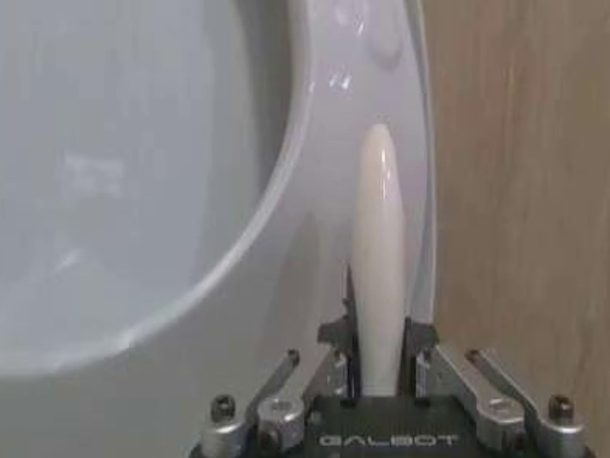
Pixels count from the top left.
Question: Depth reading at the slim white handle located at [379, 235]? Use millimeters. Number only.
Answer: 168

Question: Estimate the extra distance from the camera to the point at [263, 233] compared with the point at [396, 365]. Use millimeters. Number only.
Answer: 56

Question: In three-dimensional space, how far apart are the point at [396, 365] and the slim white handle located at [379, 235]? Use millimeters. Number only.
Answer: 33

Question: Tell me how far into the scene the point at [323, 93] sits, measured from the camera. Use millimeters. Number only.
Answer: 247

Question: Farther one, the point at [227, 333] or the point at [388, 185]?
Answer: point at [227, 333]

